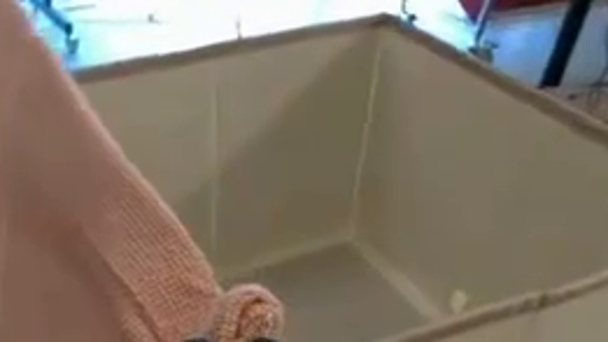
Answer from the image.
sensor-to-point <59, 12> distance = 336.2 centimeters
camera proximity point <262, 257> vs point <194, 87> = point <194, 87>
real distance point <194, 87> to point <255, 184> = 10.6 centimeters
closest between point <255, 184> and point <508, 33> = point <255, 184>
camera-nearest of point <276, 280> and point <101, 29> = point <276, 280>
